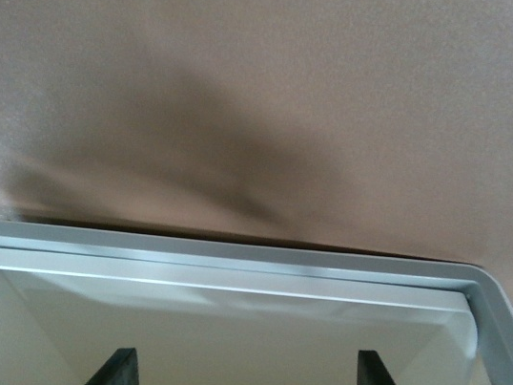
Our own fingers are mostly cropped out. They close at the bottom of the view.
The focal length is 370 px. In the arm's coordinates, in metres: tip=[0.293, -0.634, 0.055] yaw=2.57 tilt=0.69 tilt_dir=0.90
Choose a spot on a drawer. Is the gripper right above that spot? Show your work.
Drawer: at (250, 274)
Where the gripper would land: (257, 298)
Gap right in the image ≈ -0.003 m
Gap up in the image ≈ 0.011 m
Image right, in the arm's axes = (cos(yaw), sin(yaw)) = (cos(2.57), sin(2.57)) = (-0.841, 0.541)
Image up, in the arm's axes = (-sin(yaw), cos(yaw)) = (-0.541, -0.841)
Move = gap right * image right + gap up * image up = -0.003 * (-0.841, 0.541) + 0.011 * (-0.541, -0.841) = (-0.003, -0.011) m
Goal = tip + move = (0.293, -0.634) + (-0.003, -0.011) = (0.290, -0.645) m
Distance to move = sqrt((-0.003)^2 + (-0.011)^2) = 0.011 m
Lined up (within 0.02 m)? 0.011 < 0.02, so yes
